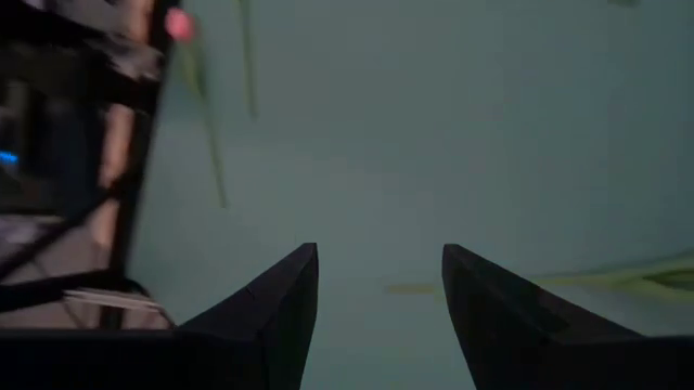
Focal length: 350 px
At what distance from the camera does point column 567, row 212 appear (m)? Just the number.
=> 0.30
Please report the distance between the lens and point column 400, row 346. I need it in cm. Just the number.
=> 39
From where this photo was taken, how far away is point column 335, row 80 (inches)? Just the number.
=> 17
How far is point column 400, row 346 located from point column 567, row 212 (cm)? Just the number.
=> 22
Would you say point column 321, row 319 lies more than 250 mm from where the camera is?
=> yes
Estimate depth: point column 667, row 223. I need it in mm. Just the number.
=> 267
